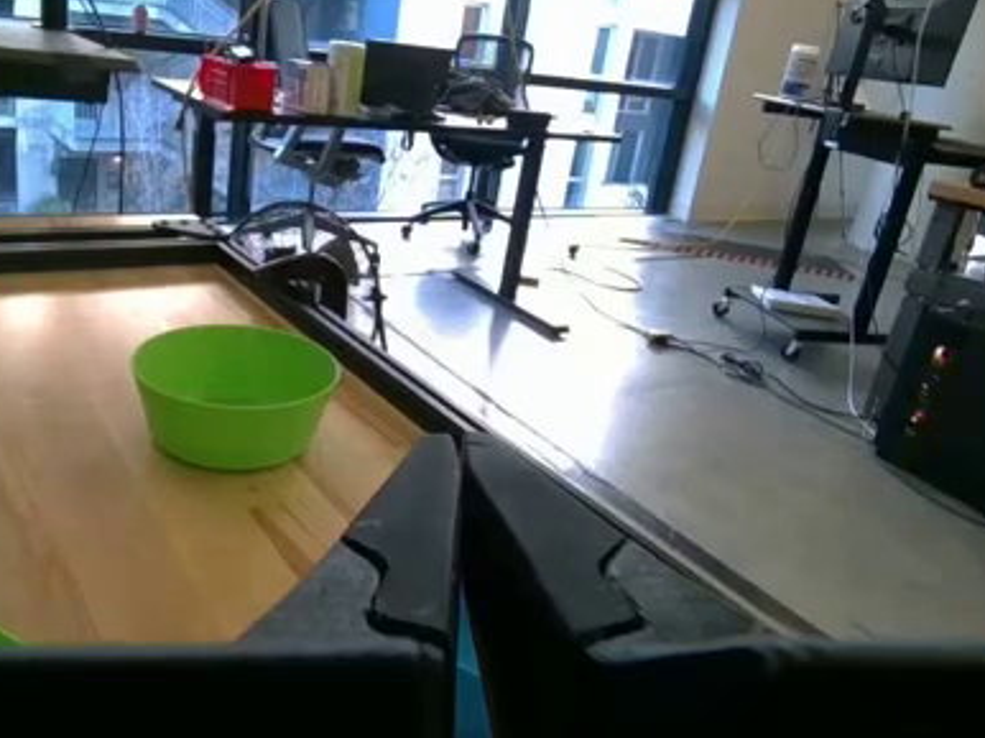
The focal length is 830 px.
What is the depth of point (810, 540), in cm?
211.9
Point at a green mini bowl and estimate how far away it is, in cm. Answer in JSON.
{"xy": [236, 384], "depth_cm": 52.7}
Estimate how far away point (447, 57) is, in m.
2.925
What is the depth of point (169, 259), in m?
0.786
